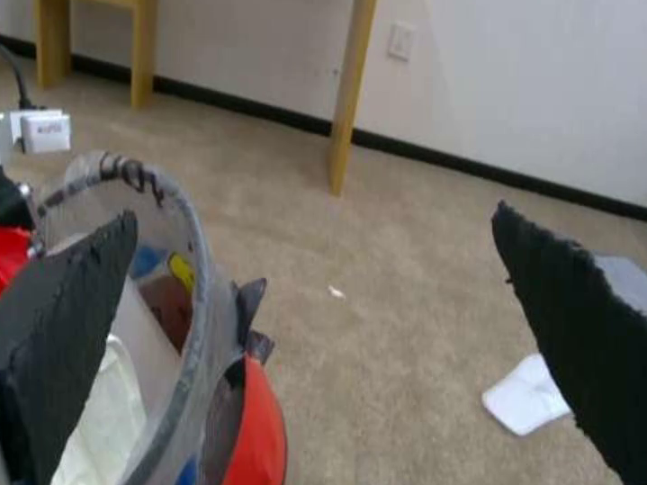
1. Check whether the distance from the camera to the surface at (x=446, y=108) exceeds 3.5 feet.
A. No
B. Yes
B
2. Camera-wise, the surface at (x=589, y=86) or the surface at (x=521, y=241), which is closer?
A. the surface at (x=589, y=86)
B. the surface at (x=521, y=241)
B
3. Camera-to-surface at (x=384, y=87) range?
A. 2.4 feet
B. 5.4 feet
B
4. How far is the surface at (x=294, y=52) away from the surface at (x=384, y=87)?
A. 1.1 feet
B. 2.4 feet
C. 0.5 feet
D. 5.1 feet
A
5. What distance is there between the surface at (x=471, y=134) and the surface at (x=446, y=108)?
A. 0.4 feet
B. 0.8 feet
A
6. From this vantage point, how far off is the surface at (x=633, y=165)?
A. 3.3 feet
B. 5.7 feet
B
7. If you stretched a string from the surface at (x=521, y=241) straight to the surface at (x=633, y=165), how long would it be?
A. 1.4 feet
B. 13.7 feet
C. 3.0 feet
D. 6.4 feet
D
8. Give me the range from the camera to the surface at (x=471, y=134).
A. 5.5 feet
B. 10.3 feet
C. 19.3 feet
A
